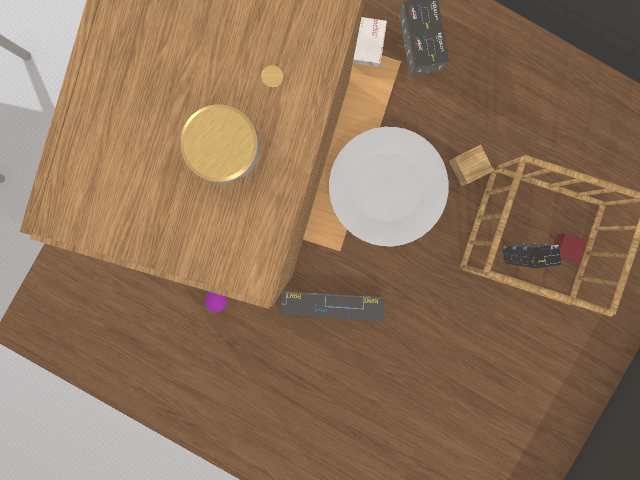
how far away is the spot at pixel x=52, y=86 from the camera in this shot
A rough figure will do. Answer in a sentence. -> The camera sees the spot at pixel x=52, y=86 at a depth of 2.1 meters.
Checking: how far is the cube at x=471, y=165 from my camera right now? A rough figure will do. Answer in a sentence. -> From where the picture was taken, the cube at x=471, y=165 is about 1.3 meters away.
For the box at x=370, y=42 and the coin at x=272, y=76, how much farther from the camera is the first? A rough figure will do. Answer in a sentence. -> The range offset of the box at x=370, y=42 beyond the coin at x=272, y=76 is 0.5 meters.
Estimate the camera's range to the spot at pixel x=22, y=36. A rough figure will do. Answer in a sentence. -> The distance between the lens and the spot at pixel x=22, y=36 is 2.1 meters.
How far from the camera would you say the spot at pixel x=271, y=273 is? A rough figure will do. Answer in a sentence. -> From where the picture was taken, the spot at pixel x=271, y=273 is about 0.8 meters away.
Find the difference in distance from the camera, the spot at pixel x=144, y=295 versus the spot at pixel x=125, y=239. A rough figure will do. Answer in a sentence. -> Relative to the spot at pixel x=125, y=239, the spot at pixel x=144, y=295 is further back by 0.6 meters.
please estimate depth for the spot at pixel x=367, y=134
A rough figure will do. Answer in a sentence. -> The spot at pixel x=367, y=134 lies at roughly 1.3 meters from the camera.
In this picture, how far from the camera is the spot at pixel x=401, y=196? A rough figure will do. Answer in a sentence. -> Relative to the camera, the spot at pixel x=401, y=196 sits at a depth of 1.3 meters.
